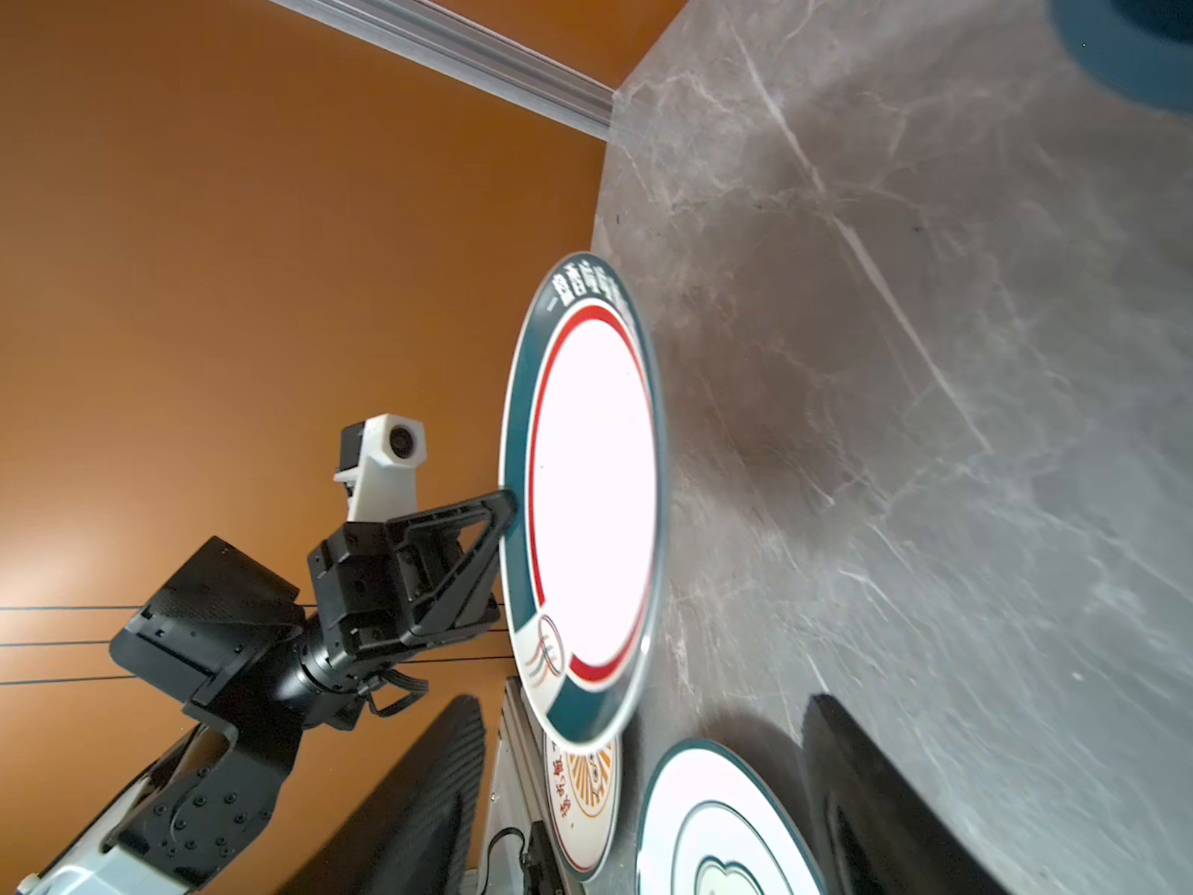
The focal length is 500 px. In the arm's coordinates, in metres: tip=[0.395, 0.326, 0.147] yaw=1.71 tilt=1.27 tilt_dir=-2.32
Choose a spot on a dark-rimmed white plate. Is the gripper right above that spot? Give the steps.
Dark-rimmed white plate: at (592, 497)
Where the gripper would land: (1032, 686)
Gap right in the picture ≈ -0.095 m
Gap up in the picture ≈ 0.065 m
Picture right, in the arm's axes = (cos(yaw), sin(yaw)) = (cos(1.71), sin(1.71)) = (-0.139, 0.990)
Picture up, in the arm's axes = (-sin(yaw), cos(yaw)) = (-0.990, -0.139)
Move = gap right · picture right + gap up · picture up = -0.095 · (-0.139, 0.990) + 0.065 · (-0.990, -0.139) = (-0.051, -0.103) m
New position = tip + move = (0.395, 0.326) + (-0.051, -0.103) = (0.344, 0.223) m
Length of the move = √((-0.051)² + (-0.103)²) = 0.115 m
Lined up (within 0.02 m)? 0.115 ≥ 0.02, so no
